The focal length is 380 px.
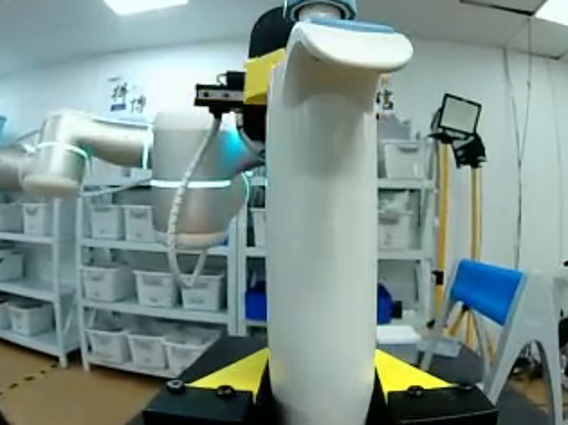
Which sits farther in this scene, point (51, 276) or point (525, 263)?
point (51, 276)

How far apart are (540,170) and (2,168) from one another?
10.664ft

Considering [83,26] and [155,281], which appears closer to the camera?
[155,281]

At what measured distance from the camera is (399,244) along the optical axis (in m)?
2.145

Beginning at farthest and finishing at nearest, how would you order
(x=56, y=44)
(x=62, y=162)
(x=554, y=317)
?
1. (x=56, y=44)
2. (x=62, y=162)
3. (x=554, y=317)

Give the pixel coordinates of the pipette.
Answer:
(323, 299)

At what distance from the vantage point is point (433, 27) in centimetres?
251.3

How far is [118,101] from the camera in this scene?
9.814 ft

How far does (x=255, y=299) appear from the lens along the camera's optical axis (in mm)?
2148

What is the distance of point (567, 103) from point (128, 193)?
12.324 feet

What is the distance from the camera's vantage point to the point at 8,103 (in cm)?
318.8

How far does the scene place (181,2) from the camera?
7.574 ft

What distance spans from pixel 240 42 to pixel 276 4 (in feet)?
1.838

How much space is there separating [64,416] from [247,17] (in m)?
2.936

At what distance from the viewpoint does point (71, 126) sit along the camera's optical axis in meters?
0.719

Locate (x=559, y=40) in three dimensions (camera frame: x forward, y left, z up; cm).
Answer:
(225.3, -219.4, 142.8)

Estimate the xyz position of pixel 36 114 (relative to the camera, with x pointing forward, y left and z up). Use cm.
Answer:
(310.6, 247.0, 95.9)

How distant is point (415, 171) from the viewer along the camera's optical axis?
7.085ft
